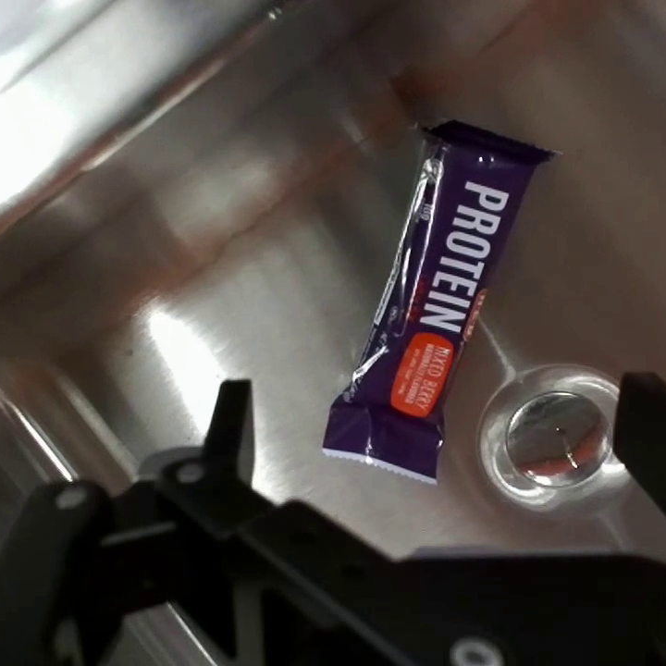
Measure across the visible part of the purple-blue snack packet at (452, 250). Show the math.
Real size ≈ 13.7 cm
Edge pixels: (379, 466), (492, 133)
Apparent size = √((492 - 379)² + (466 - 133)²) = 352 px
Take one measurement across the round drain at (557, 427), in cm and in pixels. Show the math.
Real size ≈ 4.2 cm
Edge pixels: (557, 391), (557, 487)
Apparent size = 487 - 391 = 96 px
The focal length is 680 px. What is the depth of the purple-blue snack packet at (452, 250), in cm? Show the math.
Depth = focal length × real size / apparent size = 680 × 13.7 / 352 = 26.5 cm
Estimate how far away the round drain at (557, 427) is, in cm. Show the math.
Depth = focal length × real size / apparent size = 680 × 4.2 / 96 = 29.8 cm
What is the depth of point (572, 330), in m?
0.276
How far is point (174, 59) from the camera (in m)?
0.155
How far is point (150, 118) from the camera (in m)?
0.163
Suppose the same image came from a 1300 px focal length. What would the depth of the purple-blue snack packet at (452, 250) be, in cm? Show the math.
Depth = focal length × real size / apparent size = 1300 × 13.7 / 352 = 50.6 cm
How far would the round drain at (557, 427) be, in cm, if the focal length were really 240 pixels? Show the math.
Depth = focal length × real size / apparent size = 240 × 4.2 / 96 = 10.5 cm
